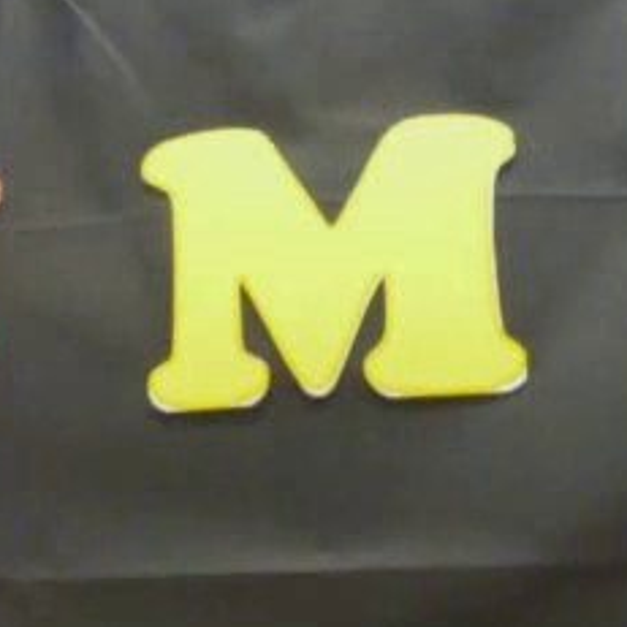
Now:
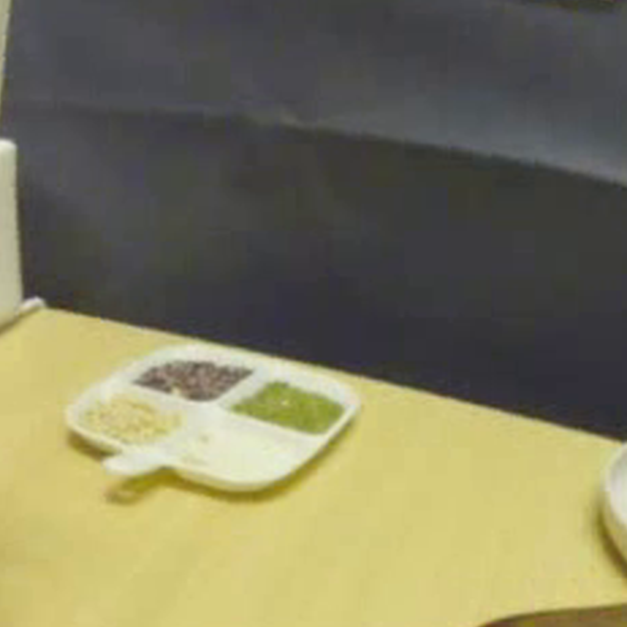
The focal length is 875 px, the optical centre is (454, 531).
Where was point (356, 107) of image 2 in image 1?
[88, 549]
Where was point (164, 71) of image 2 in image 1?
out of view
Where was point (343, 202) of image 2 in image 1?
out of view
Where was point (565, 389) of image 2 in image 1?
out of view
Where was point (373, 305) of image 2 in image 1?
out of view
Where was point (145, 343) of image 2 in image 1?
out of view
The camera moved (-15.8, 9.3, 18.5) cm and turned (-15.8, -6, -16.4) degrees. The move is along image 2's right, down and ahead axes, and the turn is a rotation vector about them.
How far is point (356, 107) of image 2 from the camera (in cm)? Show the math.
In image 1: (88, 549)
Lens distortion: too large to triangulate
Depth: about 62.6 cm
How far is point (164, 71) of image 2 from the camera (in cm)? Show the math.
In image 1: out of view, so can't triangulate
Depth: about 61.9 cm
